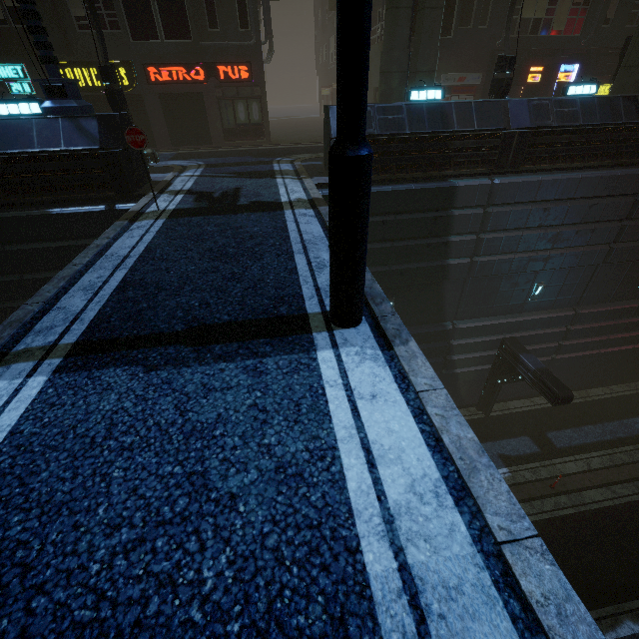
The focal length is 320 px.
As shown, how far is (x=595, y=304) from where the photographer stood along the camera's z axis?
586 inches

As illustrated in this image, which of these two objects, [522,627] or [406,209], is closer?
[522,627]

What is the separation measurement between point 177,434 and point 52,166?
33.2 ft

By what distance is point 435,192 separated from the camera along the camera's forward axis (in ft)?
34.3

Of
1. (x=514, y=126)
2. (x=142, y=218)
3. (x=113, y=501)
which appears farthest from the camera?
(x=514, y=126)

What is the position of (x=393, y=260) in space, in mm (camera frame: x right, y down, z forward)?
(2708, -2163, 11633)

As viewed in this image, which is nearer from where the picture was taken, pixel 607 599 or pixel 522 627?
pixel 522 627

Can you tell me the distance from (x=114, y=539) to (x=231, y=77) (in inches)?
812

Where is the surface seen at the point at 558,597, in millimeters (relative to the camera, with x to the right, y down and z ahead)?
(1316, 1530, 1758)

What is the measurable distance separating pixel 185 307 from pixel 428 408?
3.31 m

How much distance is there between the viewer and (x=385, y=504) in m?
2.20

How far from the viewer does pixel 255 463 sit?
246cm

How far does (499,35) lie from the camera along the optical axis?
17516 millimetres

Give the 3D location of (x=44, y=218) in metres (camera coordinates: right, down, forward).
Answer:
(-7.82, -2.88, 9.09)

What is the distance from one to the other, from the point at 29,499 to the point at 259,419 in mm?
1679

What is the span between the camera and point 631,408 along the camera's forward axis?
17.4 metres

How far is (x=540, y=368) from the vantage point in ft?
43.1

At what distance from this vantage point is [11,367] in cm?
343

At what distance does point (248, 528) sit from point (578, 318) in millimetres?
18006

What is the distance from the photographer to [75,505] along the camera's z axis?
224 centimetres

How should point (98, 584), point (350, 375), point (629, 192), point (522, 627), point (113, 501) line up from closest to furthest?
point (522, 627)
point (98, 584)
point (113, 501)
point (350, 375)
point (629, 192)

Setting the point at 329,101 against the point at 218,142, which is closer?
the point at 218,142

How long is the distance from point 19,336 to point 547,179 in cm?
1421
